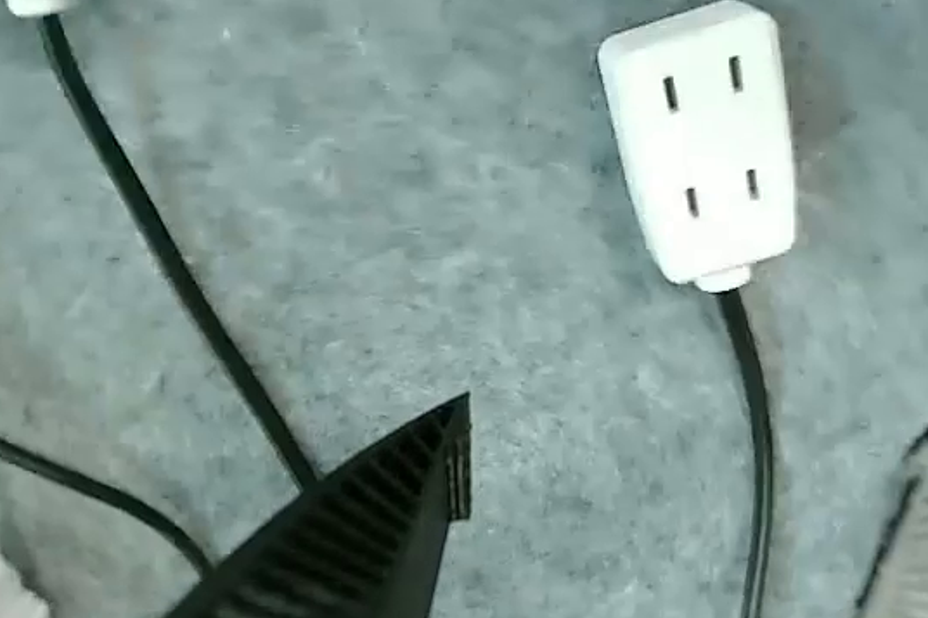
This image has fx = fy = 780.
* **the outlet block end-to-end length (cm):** 5.0
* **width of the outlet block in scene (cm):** 3.1
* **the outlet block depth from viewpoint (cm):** 14.8
